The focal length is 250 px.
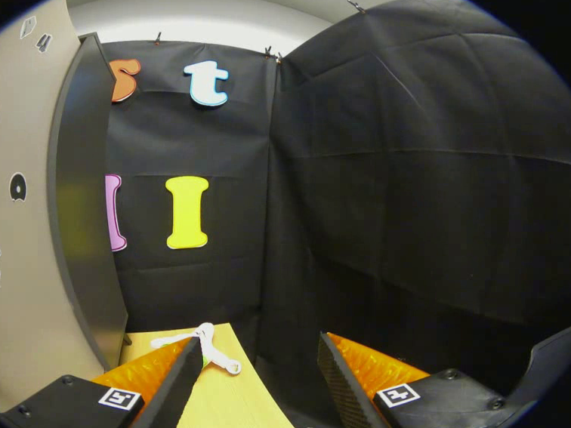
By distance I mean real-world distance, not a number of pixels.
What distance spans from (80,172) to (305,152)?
2.116ft

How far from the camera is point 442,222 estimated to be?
1.444 ft

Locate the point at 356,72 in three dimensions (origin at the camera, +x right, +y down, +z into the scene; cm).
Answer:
(21.9, -46.9, 57.4)

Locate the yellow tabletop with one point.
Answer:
(233, 421)

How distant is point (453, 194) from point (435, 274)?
19.8 centimetres

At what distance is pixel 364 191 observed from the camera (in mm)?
606

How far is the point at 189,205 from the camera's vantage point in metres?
0.777

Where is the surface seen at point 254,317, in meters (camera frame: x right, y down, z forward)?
(-0.133, 0.531, 0.990)

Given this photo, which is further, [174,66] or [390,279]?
[174,66]

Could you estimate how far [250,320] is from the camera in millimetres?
982

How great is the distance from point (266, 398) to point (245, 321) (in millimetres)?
561

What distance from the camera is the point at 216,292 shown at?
86.8 centimetres

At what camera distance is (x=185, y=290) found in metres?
0.793

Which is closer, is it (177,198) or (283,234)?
(177,198)

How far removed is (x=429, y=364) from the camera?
1.360 ft

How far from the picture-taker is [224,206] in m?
0.846

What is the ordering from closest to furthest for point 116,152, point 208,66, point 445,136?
point 445,136
point 116,152
point 208,66

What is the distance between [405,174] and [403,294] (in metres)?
0.322
